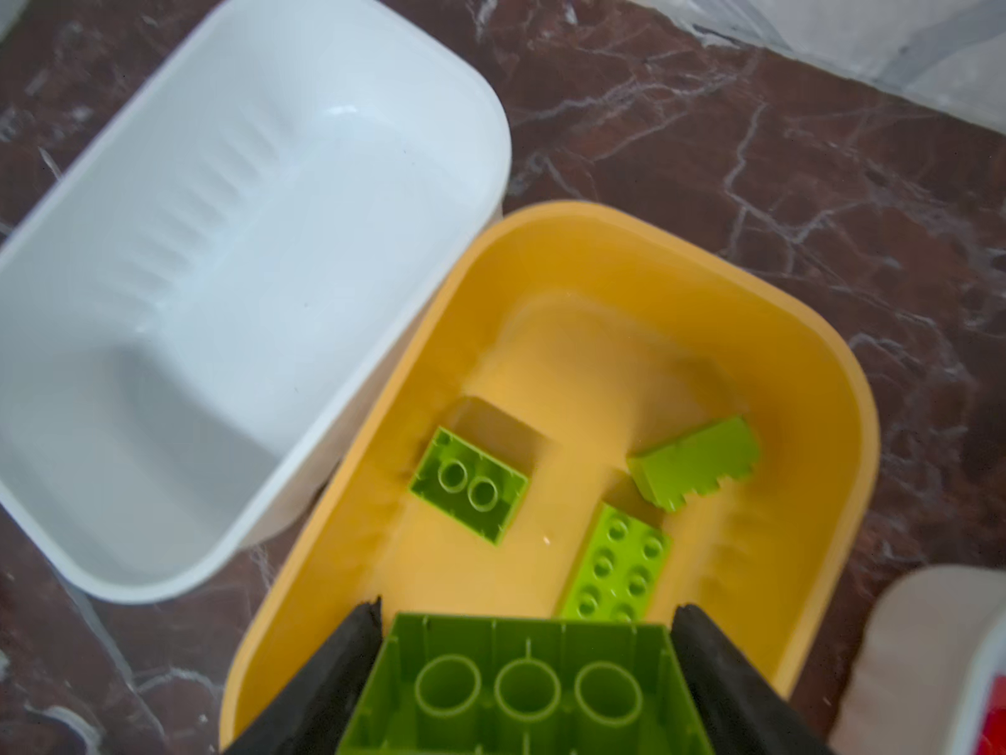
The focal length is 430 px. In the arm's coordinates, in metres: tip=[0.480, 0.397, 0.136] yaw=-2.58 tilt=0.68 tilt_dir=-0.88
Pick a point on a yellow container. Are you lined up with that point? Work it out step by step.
Yellow container: at (833, 365)
Going straight down, the gripper lands at: (515, 623)
Error right in the picture ≈ 0.109 m
Error up in the picture ≈ 0.065 m
Picture right, in the arm's axes = (cos(yaw), sin(yaw)) = (cos(-2.58), sin(-2.58)) = (-0.846, -0.533)
Picture up, in the arm's axes = (-sin(yaw), cos(yaw)) = (0.533, -0.846)
Move = error right × picture right + error up × picture up = 0.109 × (-0.846, -0.533) + 0.065 × (0.533, -0.846) = (-0.058, -0.113) m
New position = tip + move = (0.480, 0.397) + (-0.058, -0.113) = (0.422, 0.284) m
Distance to move = √((-0.058)² + (-0.113)²) = 0.127 m
Lined up (within 0.02 m)? 0.127 ≥ 0.02, so no
